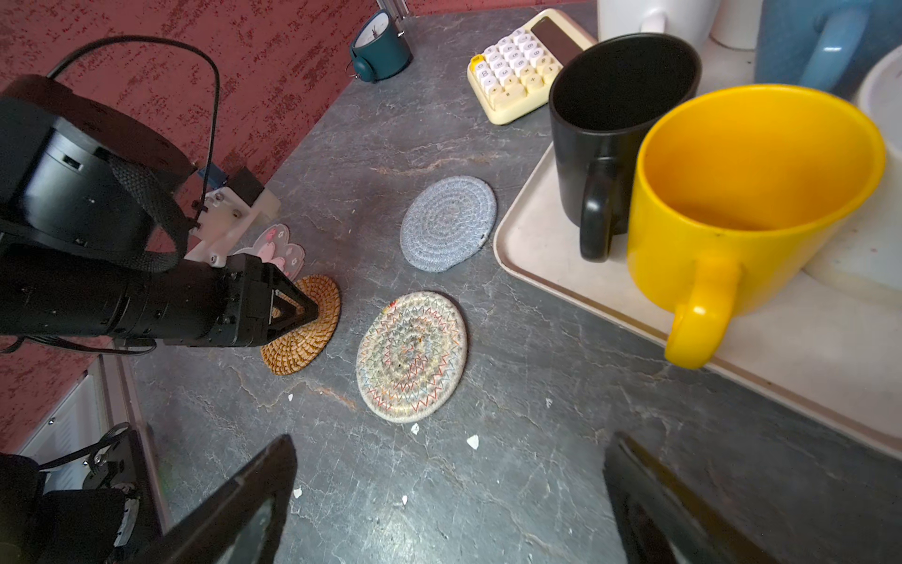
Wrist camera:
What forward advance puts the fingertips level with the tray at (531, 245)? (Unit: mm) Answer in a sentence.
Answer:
The axial distance from the jaws to the tray at (531, 245) is 194 mm.
